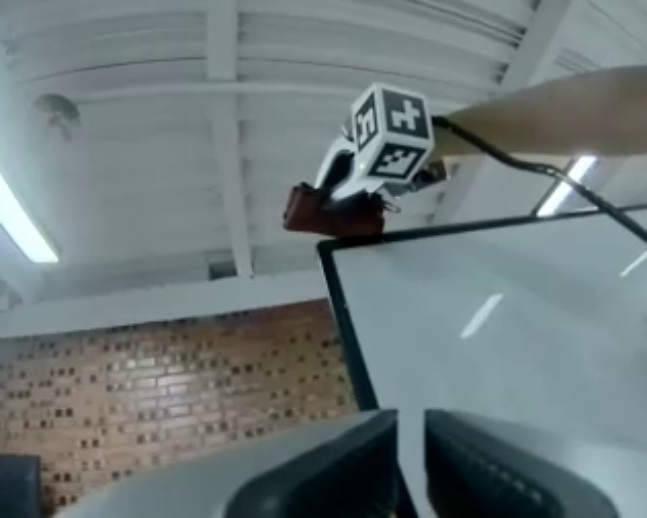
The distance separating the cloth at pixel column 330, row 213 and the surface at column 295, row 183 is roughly 1.39 m.
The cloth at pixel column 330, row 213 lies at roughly 0.45 m from the camera.
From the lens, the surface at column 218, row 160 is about 1.39 m away.
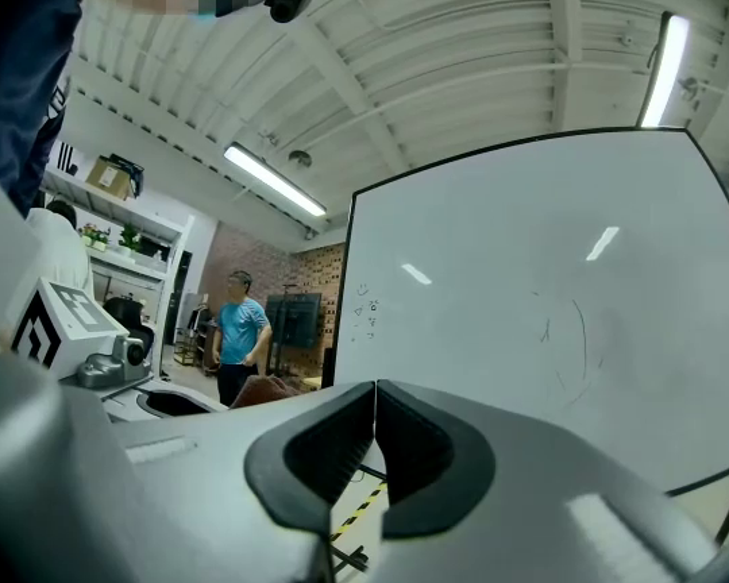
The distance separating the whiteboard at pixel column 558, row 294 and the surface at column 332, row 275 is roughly 2.48 m.
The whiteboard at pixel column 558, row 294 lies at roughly 0.32 m from the camera.
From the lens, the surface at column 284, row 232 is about 2.90 m away.
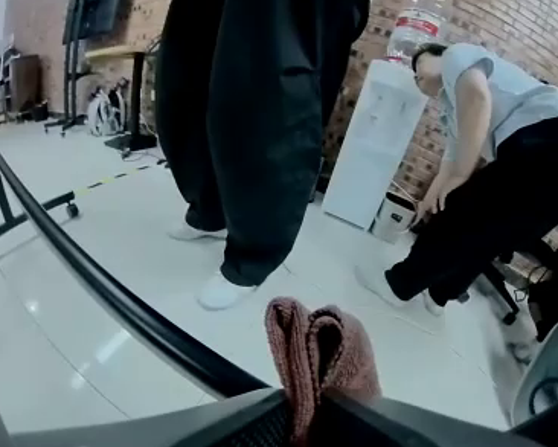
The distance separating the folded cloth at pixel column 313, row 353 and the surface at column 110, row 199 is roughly 1.22 m.
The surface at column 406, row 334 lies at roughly 0.60 m from the camera.
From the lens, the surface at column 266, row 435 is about 0.07 m away.
